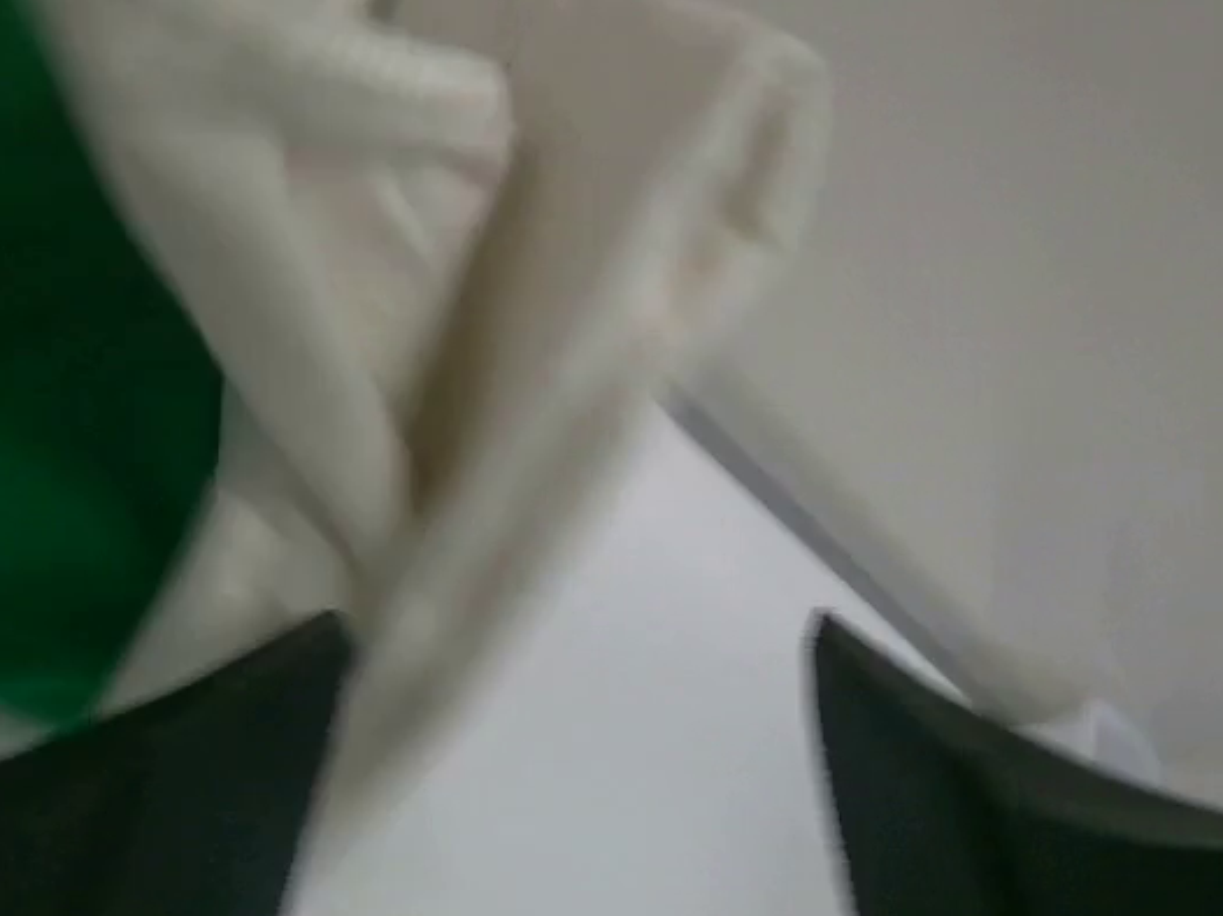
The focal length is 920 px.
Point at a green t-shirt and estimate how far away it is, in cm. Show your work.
Position in the image: (43, 389)
Opposite edges: (43, 59), (43, 717)
Span in pixels = 717 - 59 = 658 px
Actual span: about 17.6 cm
Distance = focal length * actual span / span in pixels = 920 * 17.6 / 658 = 24.6 cm
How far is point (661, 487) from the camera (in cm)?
50.4
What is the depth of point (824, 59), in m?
0.322
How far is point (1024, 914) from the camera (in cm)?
7.5
